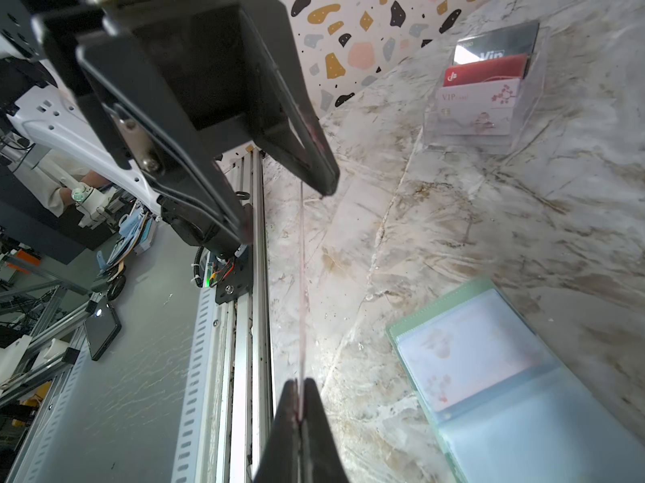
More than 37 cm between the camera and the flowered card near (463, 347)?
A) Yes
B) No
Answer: B
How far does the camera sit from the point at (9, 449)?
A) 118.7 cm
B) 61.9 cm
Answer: B
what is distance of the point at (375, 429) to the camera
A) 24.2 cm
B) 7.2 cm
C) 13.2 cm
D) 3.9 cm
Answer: A
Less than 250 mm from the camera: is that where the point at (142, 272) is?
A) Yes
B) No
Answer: B
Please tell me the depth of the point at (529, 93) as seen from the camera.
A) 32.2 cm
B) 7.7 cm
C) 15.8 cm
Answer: A
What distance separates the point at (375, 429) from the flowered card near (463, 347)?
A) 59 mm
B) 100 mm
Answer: B
